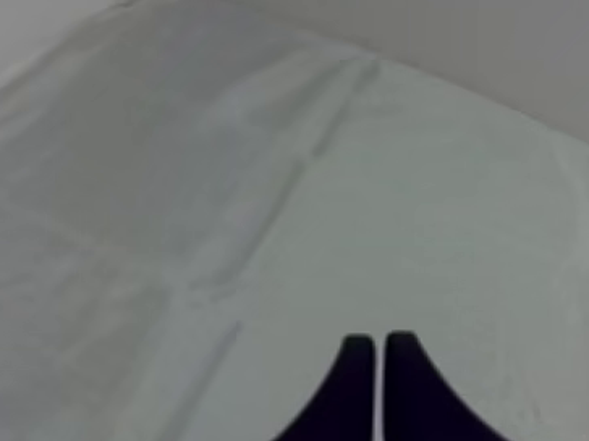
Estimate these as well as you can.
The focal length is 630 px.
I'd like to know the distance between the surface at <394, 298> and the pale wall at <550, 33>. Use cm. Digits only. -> 34
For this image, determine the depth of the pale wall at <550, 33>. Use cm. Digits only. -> 55
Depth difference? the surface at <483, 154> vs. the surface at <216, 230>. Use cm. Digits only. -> 13
